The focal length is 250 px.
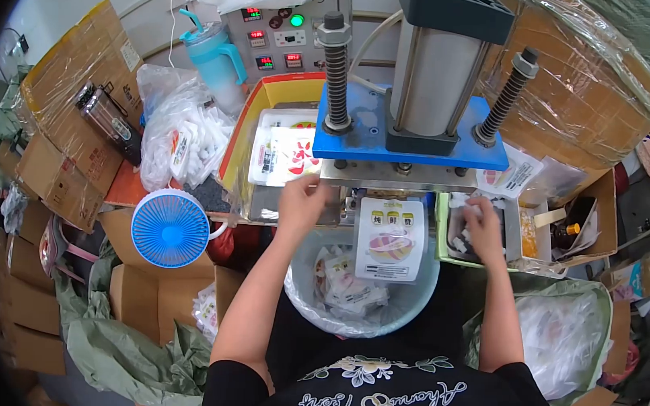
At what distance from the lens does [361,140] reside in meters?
0.260

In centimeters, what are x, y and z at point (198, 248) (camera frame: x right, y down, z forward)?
(-26.9, 9.7, 46.6)

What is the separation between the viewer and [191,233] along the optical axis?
45.1 centimetres

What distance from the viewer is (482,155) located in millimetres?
242

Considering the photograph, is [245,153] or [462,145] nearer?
[462,145]

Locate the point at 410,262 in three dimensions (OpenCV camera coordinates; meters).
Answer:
(0.148, 0.104, 0.404)

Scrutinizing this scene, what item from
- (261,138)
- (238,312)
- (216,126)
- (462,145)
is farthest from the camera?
(216,126)

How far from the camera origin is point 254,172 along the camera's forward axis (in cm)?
47.4

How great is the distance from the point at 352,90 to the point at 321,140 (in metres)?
0.090

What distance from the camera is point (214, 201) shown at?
513mm

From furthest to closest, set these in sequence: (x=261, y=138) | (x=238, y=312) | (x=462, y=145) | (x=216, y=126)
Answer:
(x=216, y=126)
(x=261, y=138)
(x=238, y=312)
(x=462, y=145)

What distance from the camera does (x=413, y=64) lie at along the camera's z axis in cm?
16.0

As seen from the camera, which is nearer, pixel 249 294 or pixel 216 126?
pixel 249 294

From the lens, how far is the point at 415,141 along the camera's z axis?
0.755 ft

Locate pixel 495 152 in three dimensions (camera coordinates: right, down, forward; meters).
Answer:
(0.204, -0.060, 0.241)

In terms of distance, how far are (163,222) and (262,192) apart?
0.208 meters

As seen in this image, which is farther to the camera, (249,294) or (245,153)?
(245,153)

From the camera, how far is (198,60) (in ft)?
1.534

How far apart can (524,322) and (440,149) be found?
1.964 feet

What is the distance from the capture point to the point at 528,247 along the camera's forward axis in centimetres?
39.0

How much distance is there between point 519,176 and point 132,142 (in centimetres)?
96.8

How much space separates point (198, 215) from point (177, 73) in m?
0.512

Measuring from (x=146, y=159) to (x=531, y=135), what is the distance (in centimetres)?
82.7
